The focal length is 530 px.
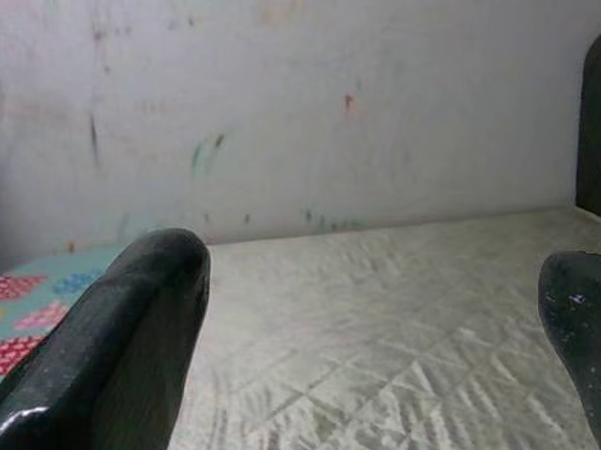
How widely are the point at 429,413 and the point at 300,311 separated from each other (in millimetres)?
395

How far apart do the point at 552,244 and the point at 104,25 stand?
1.26 m

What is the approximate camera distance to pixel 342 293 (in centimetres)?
112.3

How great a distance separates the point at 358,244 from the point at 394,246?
98 millimetres

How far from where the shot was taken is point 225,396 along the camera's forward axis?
0.83 m

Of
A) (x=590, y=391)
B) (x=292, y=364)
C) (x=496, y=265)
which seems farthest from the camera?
(x=496, y=265)

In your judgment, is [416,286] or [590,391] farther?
[416,286]

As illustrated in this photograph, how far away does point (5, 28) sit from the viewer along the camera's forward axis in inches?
54.25

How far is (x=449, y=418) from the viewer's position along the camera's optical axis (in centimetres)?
71.2

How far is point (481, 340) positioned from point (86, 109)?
1151mm

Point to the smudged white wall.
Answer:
[312, 64]

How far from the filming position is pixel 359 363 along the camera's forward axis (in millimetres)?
867

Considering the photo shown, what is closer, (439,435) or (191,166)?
(439,435)

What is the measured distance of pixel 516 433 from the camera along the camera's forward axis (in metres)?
0.67

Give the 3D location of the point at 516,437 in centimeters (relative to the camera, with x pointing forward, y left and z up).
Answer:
(66.2, -28.3, -27.9)

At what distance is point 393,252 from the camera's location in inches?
52.06

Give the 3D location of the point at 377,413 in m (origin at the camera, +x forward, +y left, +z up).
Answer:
(0.740, -0.111, -0.269)

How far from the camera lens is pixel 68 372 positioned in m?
0.06
